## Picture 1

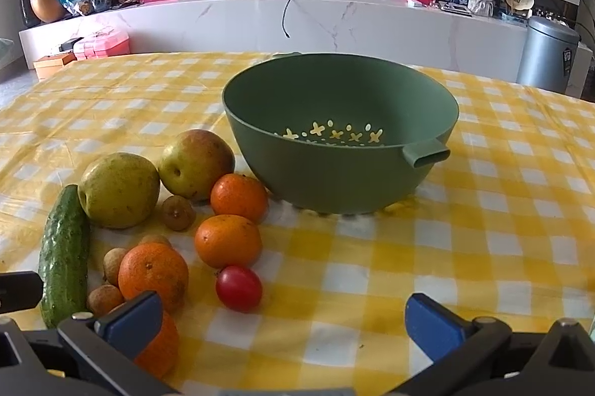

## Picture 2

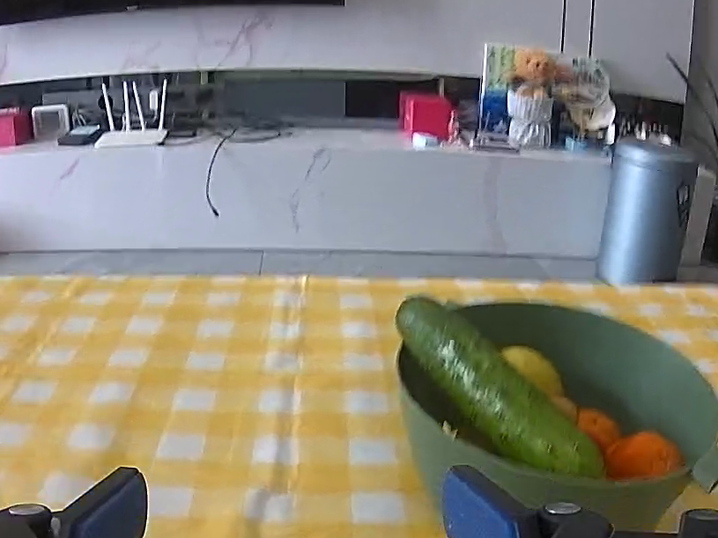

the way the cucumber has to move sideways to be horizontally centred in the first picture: right.
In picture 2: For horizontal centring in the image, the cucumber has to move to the left.
